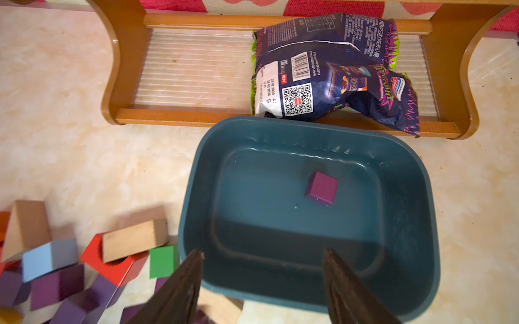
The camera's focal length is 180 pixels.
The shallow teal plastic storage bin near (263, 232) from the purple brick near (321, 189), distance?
3.5 in.
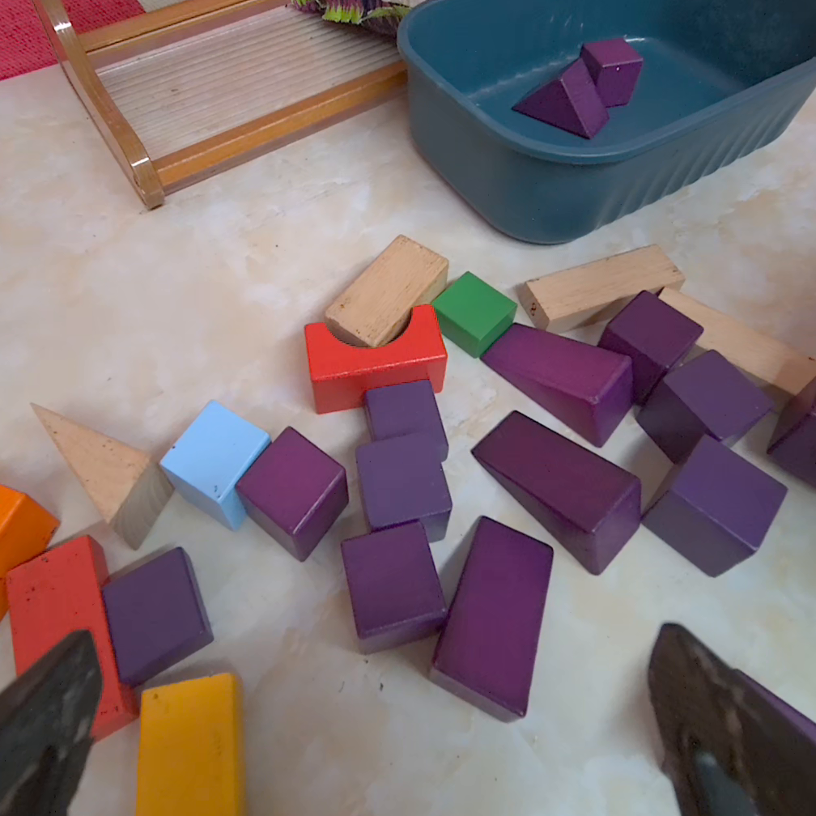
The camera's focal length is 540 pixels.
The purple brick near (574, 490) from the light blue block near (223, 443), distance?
5.2 in.
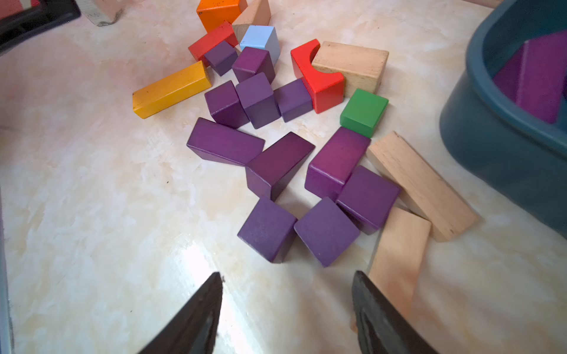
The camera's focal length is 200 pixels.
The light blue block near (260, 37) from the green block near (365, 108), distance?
5.0 in.
